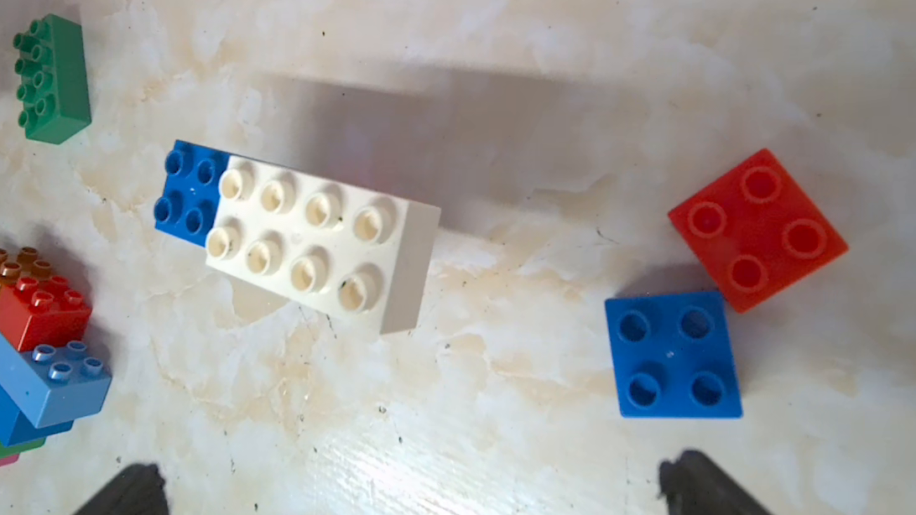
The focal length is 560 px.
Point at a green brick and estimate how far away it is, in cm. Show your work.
Position in the image: (52, 93)
Endpoints: (46, 16), (56, 142)
Span in the image = sqrt((56 - 46)^2 + (142 - 16)^2) = 126 px
Physical span: about 7.1 cm
Distance = focal length * physical span / span in the image = 560 * 7.1 / 126 = 31.6 cm
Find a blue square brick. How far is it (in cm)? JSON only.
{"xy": [667, 330], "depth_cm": 16.5}
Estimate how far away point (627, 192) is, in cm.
19.5
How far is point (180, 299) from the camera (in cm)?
28.2
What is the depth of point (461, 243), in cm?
22.0
